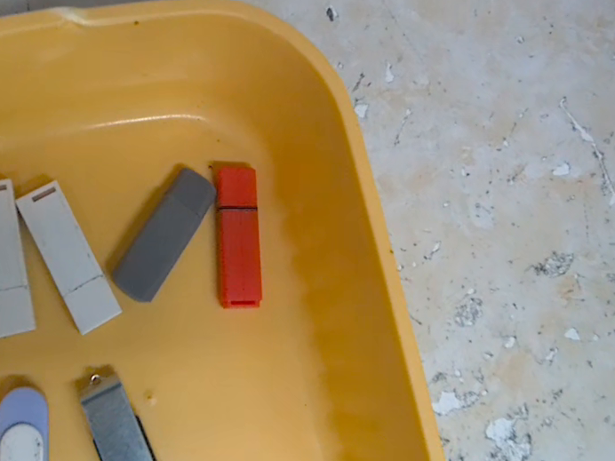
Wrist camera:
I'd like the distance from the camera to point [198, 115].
About 25.1 cm from the camera.

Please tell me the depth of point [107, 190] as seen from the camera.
That's 23.5 cm.

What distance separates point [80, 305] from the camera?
Somewhere near 21.9 cm.

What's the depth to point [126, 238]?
The camera is 23.5 cm from point [126, 238].

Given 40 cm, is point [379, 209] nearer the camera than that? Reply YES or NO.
YES.

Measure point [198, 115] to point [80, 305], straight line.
Straight line: 8.9 cm.

